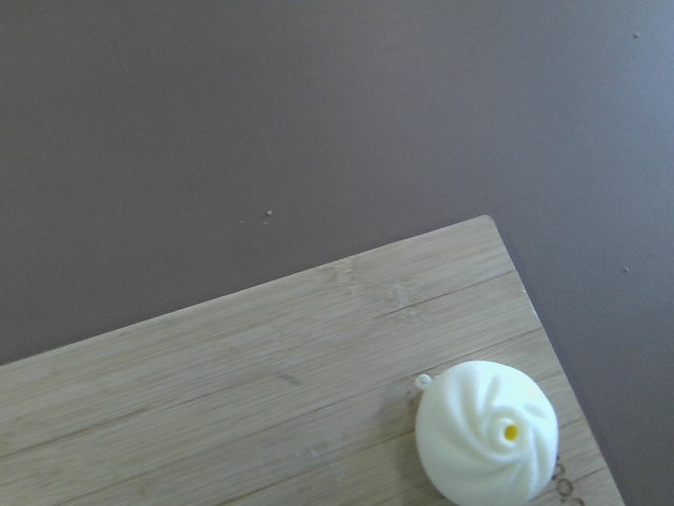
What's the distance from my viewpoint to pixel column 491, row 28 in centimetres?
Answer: 32.2 centimetres
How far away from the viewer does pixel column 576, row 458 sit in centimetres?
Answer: 22.6 centimetres
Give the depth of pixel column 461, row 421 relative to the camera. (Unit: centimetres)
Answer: 19.5 centimetres
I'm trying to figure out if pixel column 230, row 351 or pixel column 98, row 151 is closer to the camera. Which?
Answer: pixel column 230, row 351
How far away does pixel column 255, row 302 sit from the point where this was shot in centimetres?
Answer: 23.3 centimetres
